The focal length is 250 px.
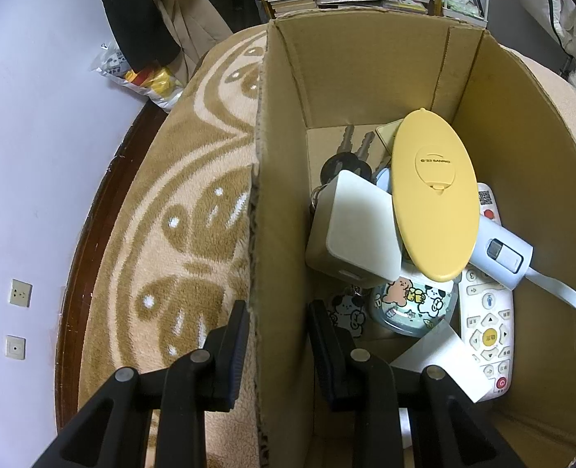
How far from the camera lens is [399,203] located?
0.414ft

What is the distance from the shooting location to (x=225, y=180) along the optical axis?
222mm

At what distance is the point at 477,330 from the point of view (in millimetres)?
115

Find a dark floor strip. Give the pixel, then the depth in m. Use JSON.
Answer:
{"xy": [92, 238], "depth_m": 0.785}

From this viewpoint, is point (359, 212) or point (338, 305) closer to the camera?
point (359, 212)

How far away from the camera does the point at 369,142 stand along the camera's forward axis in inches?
7.37

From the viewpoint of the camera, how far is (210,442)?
0.447 ft

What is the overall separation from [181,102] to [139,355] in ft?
1.062

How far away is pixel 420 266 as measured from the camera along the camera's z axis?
10.8cm

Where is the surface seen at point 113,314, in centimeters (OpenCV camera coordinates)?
(-17.5, 7.9, 20.1)

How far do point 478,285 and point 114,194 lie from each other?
113.4 centimetres

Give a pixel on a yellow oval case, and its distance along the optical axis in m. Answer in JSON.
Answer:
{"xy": [434, 200], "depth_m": 0.118}

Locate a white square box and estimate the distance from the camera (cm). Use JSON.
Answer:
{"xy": [357, 229], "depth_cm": 11.6}

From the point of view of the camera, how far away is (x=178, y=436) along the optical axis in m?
0.041

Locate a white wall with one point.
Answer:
[13, 180]

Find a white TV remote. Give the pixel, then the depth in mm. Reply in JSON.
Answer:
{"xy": [486, 324], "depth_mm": 113}

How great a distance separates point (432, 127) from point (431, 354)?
133 millimetres

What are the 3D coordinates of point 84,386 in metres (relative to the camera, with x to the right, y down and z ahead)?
(-0.231, 0.172, 0.177)

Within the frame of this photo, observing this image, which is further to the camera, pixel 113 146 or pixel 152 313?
pixel 113 146

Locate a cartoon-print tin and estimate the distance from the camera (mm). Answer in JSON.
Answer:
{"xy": [412, 307], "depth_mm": 122}

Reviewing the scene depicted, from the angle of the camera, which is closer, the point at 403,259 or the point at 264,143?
the point at 264,143

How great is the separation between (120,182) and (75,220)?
257 mm

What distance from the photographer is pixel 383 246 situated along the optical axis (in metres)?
0.118
